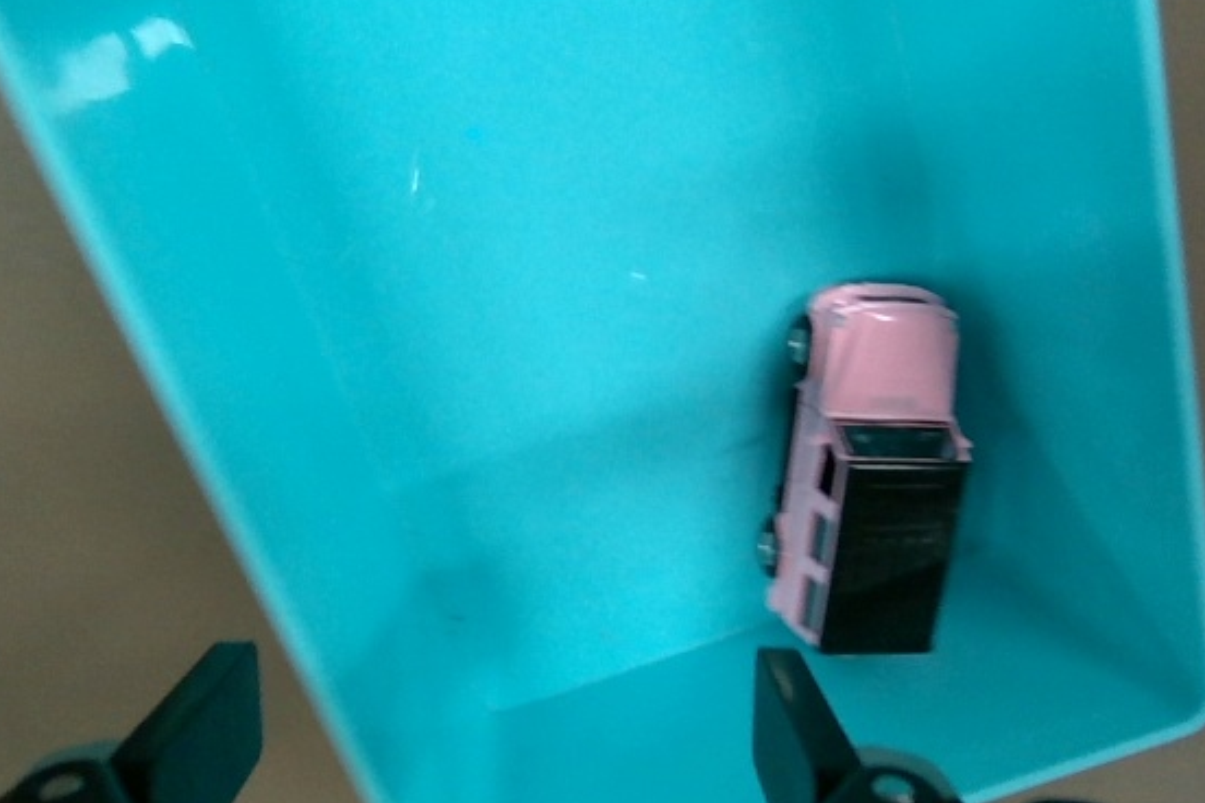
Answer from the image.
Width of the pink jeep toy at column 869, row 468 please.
about 5.5 centimeters

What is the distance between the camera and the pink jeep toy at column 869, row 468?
about 24.4 centimeters

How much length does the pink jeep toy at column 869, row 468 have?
about 11.7 centimeters

